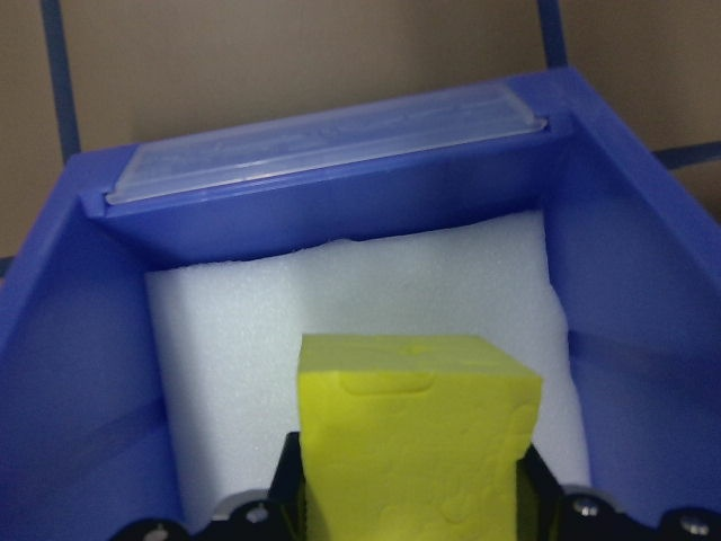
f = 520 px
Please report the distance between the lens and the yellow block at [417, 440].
~12.8 centimeters.
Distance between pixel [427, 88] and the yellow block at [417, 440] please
~17.6 centimeters.
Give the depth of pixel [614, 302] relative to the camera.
~17.9 centimeters.
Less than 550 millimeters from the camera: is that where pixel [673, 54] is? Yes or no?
Yes.
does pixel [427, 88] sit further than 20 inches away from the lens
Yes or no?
No.
